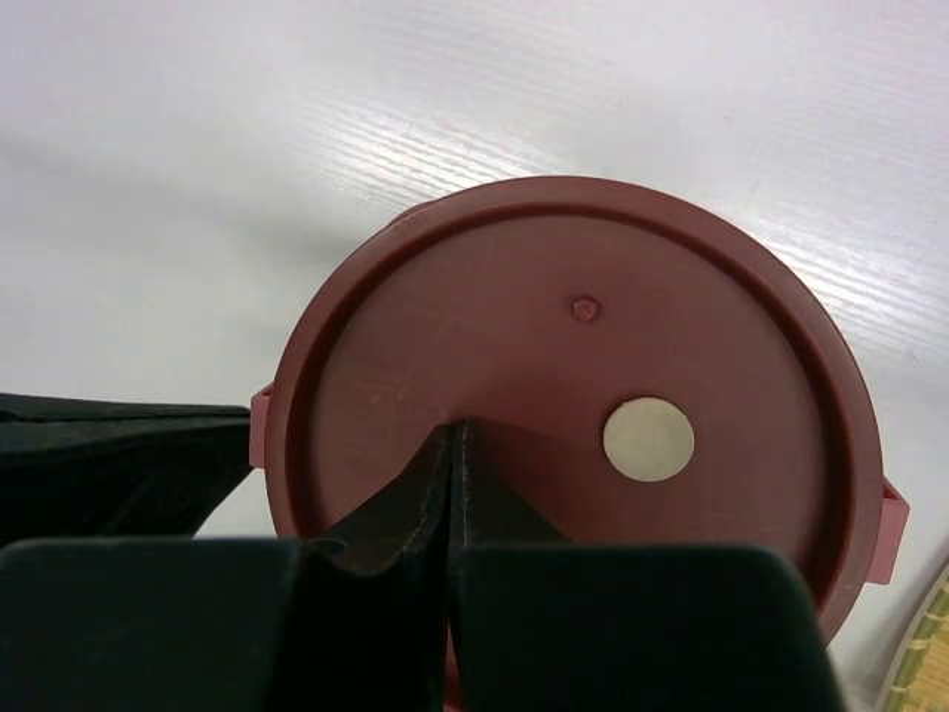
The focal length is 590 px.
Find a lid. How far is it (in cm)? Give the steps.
Location: (531, 304)
Opposite edges: (296, 329), (877, 439)
Apparent size = √((877 - 296)² + (439 - 329)²) = 591 px
True size ≈ 13.5 cm
Depth = focal length × true size / apparent size = 590 × 13.5 / 591 = 13.5 cm
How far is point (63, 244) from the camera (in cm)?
34.3
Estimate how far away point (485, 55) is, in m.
0.278
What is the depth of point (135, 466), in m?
0.149
